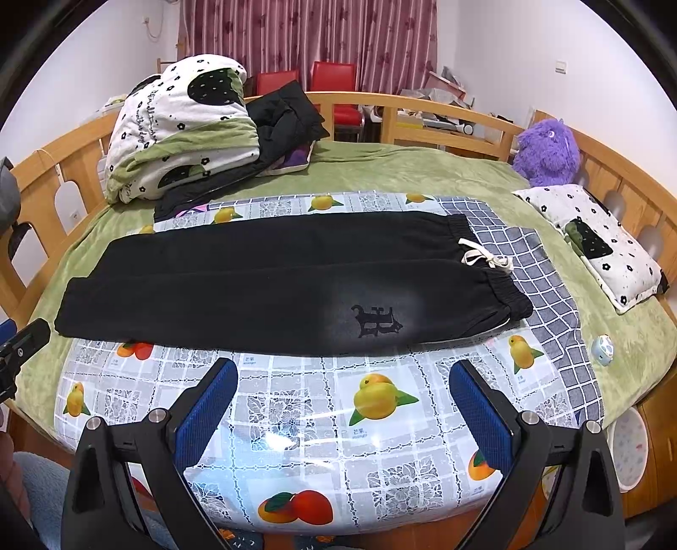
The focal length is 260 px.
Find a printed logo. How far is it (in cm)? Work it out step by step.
Location: (376, 322)
Opposite edges: (376, 307), (378, 336)
Size in pixels = √((378 − 376)² + (336 − 307)²) = 29 px
Physical size ≈ 4.3 cm
Depth = focal length × physical size / size in pixels = 260 × 4.3 / 29 = 38.6 cm
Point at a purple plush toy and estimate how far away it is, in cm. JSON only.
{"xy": [545, 152], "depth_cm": 79.6}
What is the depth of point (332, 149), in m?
0.957
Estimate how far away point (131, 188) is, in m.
0.596
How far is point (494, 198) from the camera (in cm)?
77.4
